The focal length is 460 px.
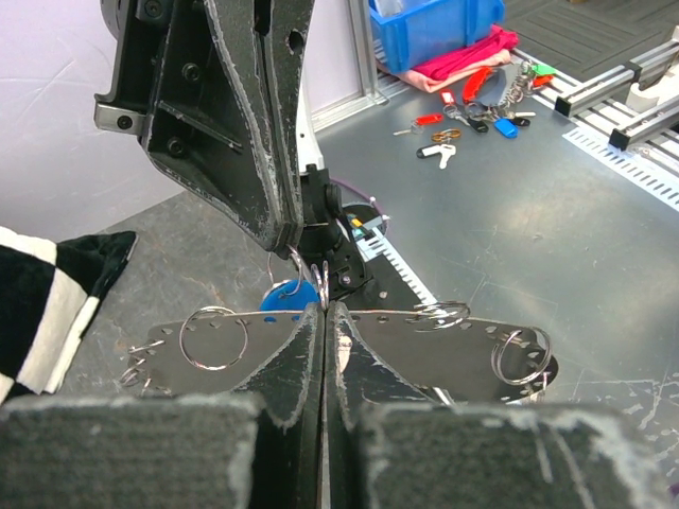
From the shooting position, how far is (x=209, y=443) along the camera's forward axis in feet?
0.104

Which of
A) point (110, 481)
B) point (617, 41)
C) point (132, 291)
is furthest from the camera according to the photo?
point (617, 41)

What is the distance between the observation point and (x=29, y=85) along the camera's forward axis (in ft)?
2.091

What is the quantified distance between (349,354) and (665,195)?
0.688m

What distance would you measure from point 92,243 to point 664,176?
86.6 cm

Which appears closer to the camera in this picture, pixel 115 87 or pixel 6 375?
pixel 115 87

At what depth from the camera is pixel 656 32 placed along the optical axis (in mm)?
2231

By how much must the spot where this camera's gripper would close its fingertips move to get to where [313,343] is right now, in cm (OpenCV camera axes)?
(-0.2, 0.2, -3.9)

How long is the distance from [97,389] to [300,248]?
0.324 metres

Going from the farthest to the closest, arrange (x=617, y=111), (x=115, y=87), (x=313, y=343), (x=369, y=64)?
(x=369, y=64), (x=617, y=111), (x=115, y=87), (x=313, y=343)

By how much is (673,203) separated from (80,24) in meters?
0.837

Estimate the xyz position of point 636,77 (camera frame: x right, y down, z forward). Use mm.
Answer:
(490, -292, 760)

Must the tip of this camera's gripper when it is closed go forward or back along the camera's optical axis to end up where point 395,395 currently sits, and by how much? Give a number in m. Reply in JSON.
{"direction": "back", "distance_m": 0.069}

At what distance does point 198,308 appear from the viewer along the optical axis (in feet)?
2.110

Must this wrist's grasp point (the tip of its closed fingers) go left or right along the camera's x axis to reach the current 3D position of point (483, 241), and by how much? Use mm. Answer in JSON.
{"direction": "right", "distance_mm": 200}

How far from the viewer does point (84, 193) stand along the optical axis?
2.547ft

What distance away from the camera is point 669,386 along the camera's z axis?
0.470 meters

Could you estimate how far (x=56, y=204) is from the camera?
2.514 ft

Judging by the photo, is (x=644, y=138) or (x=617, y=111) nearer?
(x=644, y=138)

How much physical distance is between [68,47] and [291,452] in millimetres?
761

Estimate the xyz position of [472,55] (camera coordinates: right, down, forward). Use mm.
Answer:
(253, -378, 874)

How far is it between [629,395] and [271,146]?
0.487 m

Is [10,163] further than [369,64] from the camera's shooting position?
No

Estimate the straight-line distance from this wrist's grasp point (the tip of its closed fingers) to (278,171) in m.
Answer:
0.050

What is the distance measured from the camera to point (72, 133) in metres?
0.705

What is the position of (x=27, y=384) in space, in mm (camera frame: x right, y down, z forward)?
(-376, 156, 539)

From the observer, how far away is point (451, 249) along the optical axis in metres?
0.627
